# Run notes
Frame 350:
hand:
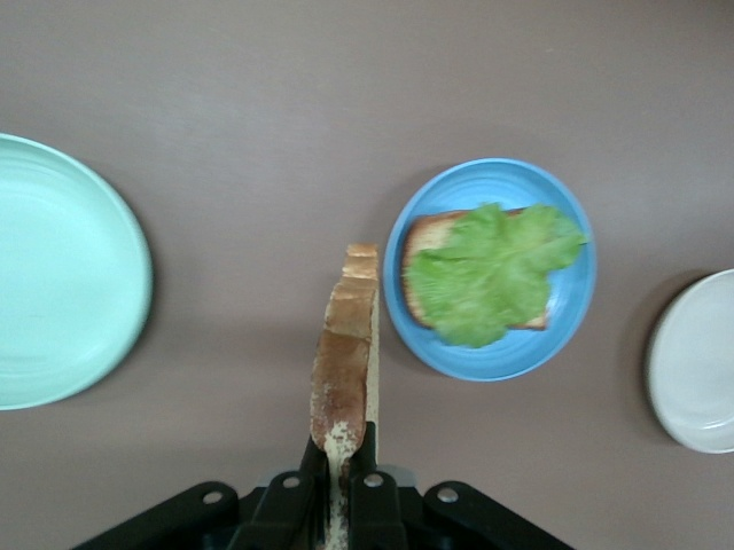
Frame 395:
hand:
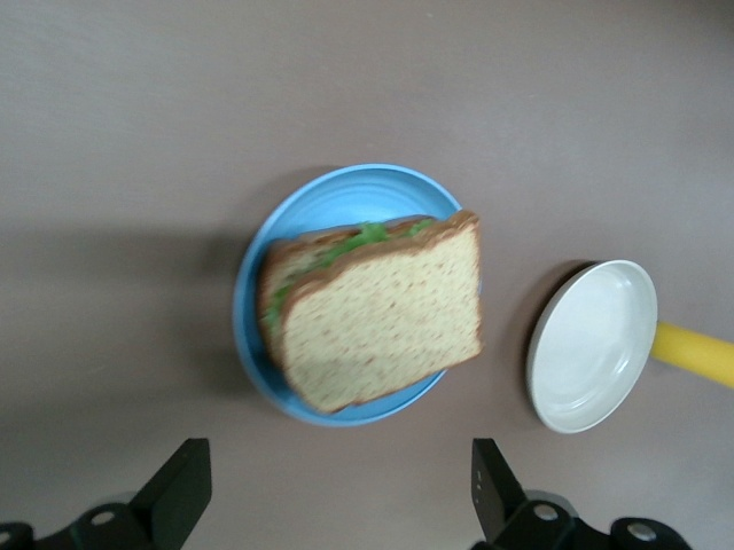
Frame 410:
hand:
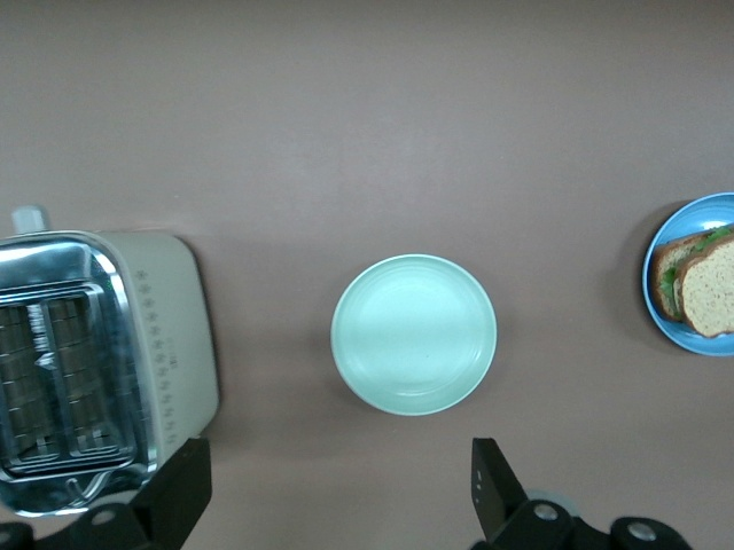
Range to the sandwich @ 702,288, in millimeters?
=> Roughly 510 mm
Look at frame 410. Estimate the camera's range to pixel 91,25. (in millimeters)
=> Roughly 521 mm
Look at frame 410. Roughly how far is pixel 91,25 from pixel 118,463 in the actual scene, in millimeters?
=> Roughly 494 mm
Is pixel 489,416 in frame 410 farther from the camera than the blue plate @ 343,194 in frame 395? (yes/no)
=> Yes
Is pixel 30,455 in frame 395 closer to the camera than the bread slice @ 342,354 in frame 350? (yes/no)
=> No
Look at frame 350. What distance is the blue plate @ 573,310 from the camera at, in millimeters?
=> Roughly 419 mm
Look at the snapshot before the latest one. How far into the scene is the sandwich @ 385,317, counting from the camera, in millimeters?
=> Roughly 264 mm
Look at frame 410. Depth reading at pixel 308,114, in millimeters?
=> Roughly 531 mm
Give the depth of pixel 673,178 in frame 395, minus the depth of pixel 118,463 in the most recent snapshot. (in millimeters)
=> 121 mm
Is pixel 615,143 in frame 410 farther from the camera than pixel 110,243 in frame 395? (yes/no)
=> Yes
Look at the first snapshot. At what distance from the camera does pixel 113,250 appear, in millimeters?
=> Roughly 343 mm
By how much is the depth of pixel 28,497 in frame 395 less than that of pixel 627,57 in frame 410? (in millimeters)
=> 246 mm
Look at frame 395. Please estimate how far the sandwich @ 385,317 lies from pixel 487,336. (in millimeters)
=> Roughly 200 mm
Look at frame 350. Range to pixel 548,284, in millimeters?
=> Roughly 393 mm
